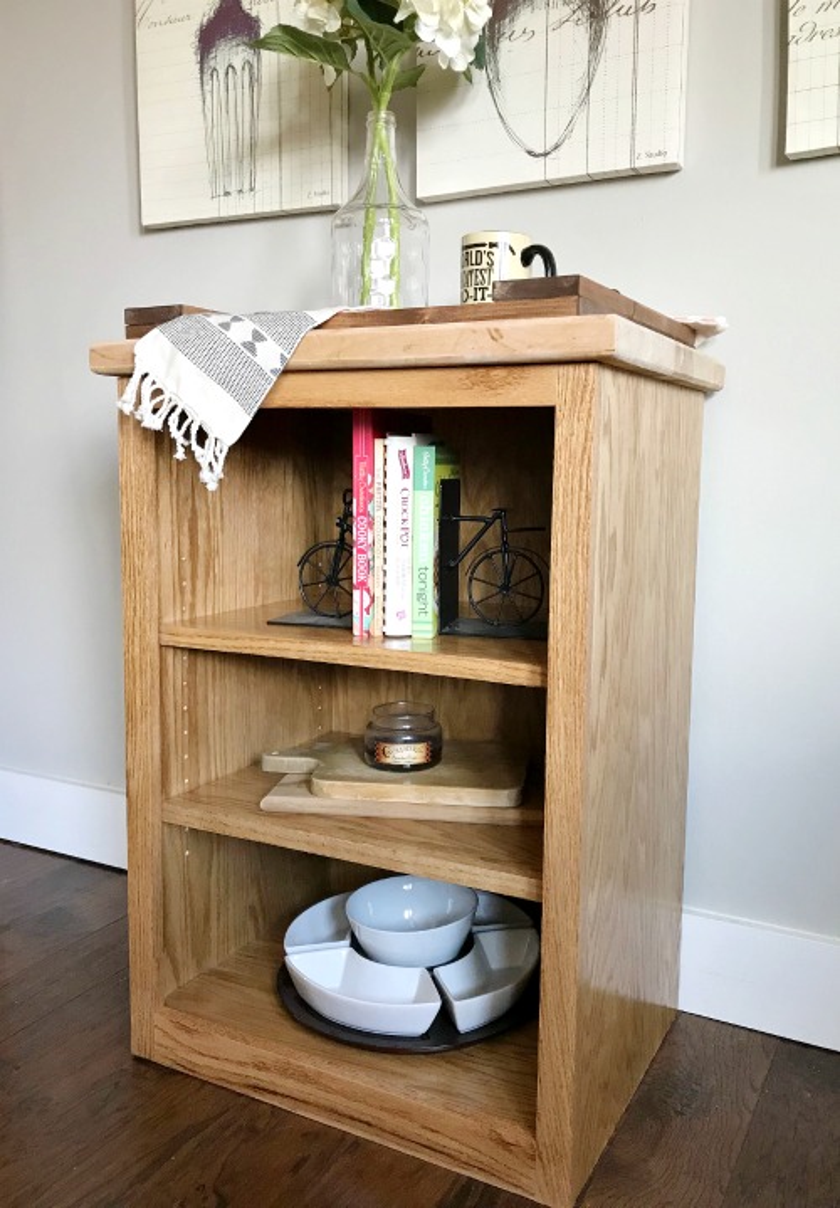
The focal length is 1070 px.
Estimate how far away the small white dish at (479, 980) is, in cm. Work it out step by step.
Edges: (448, 1011), (537, 931)
Real span ≈ 13.8 cm
Span in the image = sqrt((537 - 448)^2 + (1011 - 931)^2) = 120 px
Distance = focal length * real span / span in the image = 1070 * 13.8 / 120 = 123.0 cm
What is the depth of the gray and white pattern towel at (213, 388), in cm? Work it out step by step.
Edges: (334, 308), (210, 491)
Real span ≈ 21.7 cm
Span in the image = sqrt((334 - 210)^2 + (491 - 308)^2) = 221 px
Distance = focal length * real span / span in the image = 1070 * 21.7 / 221 = 105.1 cm
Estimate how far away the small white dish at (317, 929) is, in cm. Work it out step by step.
Edges: (284, 936), (351, 936)
Real span ≈ 8.5 cm
Span in the image = 351 - 284 = 67 px
Distance = focal length * real span / span in the image = 1070 * 8.5 / 67 = 135.7 cm
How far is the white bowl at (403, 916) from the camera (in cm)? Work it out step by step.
Edges: (345, 912), (475, 912)
Real span ≈ 16.0 cm
Span in the image = 475 - 345 = 130 px
Distance = focal length * real span / span in the image = 1070 * 16.0 / 130 = 131.7 cm
